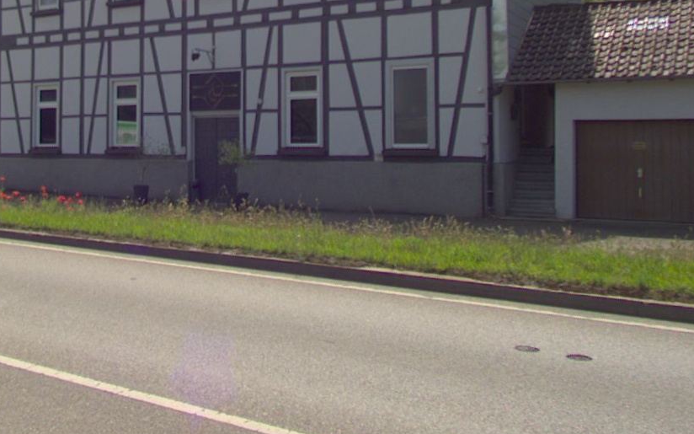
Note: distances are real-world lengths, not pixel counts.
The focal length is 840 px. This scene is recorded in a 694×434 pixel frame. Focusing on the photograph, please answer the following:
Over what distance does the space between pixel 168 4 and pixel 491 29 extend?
8.98 meters

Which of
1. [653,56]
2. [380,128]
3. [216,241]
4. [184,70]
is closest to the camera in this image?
[216,241]

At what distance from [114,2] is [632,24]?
44.7ft

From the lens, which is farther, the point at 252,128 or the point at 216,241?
the point at 252,128

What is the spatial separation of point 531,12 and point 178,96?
371 inches

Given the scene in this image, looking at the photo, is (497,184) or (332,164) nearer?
(497,184)

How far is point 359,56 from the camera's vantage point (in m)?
21.1

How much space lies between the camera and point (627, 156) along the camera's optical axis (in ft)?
64.2

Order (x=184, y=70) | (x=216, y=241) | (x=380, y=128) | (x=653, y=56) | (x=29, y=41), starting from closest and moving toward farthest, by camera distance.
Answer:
(x=216, y=241), (x=653, y=56), (x=380, y=128), (x=184, y=70), (x=29, y=41)

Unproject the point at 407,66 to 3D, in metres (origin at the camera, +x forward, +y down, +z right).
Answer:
(20.65, -3.50, 1.40)

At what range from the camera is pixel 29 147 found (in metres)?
25.5

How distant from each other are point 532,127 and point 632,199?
14.1 ft

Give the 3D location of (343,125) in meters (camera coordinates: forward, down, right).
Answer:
(21.39, -2.20, -0.12)

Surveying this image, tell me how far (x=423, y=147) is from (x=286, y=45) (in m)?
4.37

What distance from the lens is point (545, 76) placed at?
1952 cm

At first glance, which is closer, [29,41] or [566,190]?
[566,190]

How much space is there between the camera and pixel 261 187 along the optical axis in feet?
72.8

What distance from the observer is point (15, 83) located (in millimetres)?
25639

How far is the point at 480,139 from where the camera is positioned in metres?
20.2

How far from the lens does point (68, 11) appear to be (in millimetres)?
24591

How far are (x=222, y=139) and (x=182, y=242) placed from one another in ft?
44.8

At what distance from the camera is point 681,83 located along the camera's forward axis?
18.8 m

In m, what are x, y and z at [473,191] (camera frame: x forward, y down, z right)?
(20.17, -0.59, 2.74)
